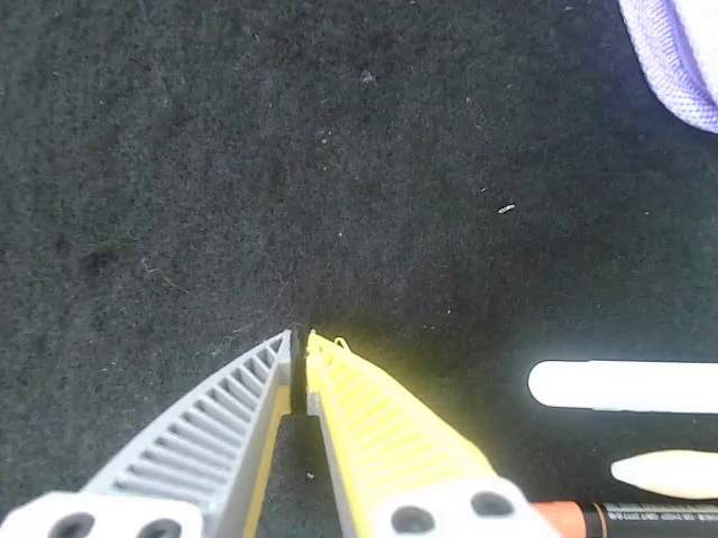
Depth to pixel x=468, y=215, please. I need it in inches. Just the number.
5.5
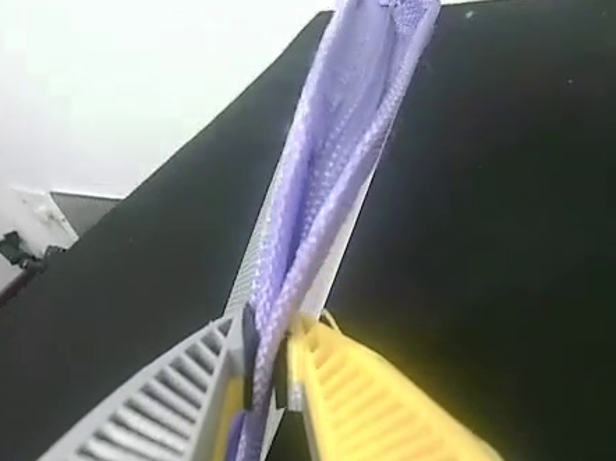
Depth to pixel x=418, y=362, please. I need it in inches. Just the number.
12.6
